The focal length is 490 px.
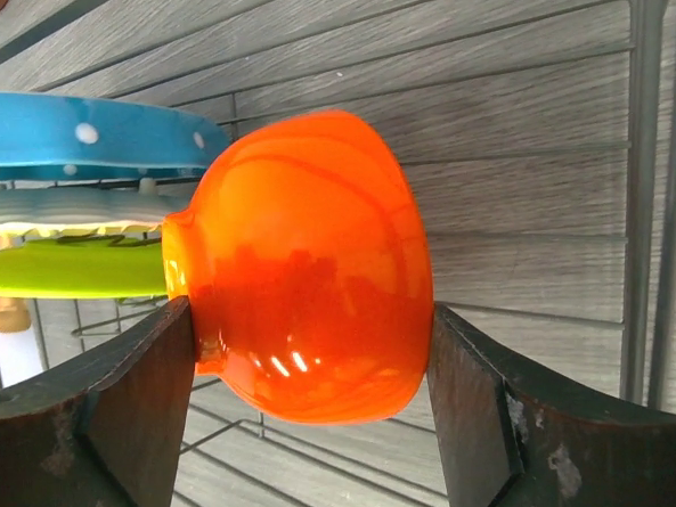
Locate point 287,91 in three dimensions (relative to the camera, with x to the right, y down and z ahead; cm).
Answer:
(-2.8, -8.9, 27.0)

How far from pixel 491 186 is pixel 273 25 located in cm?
15.1

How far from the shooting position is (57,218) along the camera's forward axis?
179 millimetres

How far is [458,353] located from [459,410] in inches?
0.51

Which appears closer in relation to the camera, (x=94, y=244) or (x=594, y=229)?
(x=594, y=229)

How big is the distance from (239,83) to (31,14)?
29.8 cm

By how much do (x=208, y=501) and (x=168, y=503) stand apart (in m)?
0.326

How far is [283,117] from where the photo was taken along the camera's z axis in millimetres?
275

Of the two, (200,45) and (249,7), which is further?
(200,45)

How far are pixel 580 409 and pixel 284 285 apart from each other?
0.079 meters

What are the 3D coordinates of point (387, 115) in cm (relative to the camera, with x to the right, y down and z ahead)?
(2.3, -6.5, 23.4)

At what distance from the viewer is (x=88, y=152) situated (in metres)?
0.169

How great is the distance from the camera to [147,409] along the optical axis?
101 millimetres

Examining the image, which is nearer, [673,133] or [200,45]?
[673,133]

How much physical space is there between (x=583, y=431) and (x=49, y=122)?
179 millimetres

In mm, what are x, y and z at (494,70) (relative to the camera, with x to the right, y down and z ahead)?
(63, -74, 200)

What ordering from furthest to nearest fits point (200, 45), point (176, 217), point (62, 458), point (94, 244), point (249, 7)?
point (200, 45), point (249, 7), point (94, 244), point (176, 217), point (62, 458)

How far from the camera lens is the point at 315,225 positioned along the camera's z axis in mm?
132

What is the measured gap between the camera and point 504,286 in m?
0.213

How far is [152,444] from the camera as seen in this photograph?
105 millimetres

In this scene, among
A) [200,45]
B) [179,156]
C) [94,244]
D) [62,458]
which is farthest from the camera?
[200,45]

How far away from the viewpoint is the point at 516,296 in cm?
21.1

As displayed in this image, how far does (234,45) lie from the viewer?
0.289m
